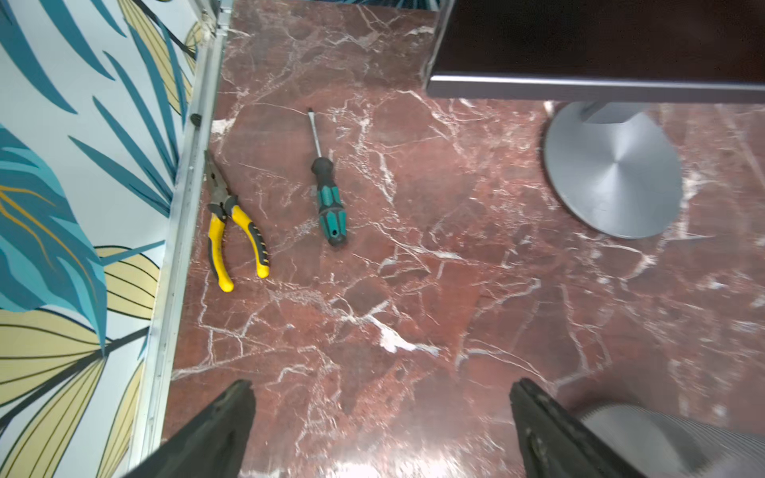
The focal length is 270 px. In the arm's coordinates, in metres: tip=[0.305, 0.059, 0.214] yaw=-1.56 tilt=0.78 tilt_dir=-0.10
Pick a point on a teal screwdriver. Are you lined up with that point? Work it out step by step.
Teal screwdriver: at (328, 194)
Spot straight below the gripper: (362, 348)
Error right in the image ≈ -0.041 m
Error up in the image ≈ 0.154 m
Image right, in the arm's axes = (cos(yaw), sin(yaw)) = (cos(-1.56), sin(-1.56)) = (0.011, -1.000)
Image up, in the arm's axes = (-sin(yaw), cos(yaw)) = (1.000, 0.011)
Move = error right × image right + error up × image up = -0.041 × (0.011, -1.000) + 0.154 × (1.000, 0.011) = (0.154, 0.043) m
Goal = tip + move = (0.305, 0.059) + (0.154, 0.043) = (0.459, 0.102) m
Length of the move = √(0.154² + 0.043²) = 0.160 m
Lined up (within 0.02 m)? 0.160 ≥ 0.02, so no
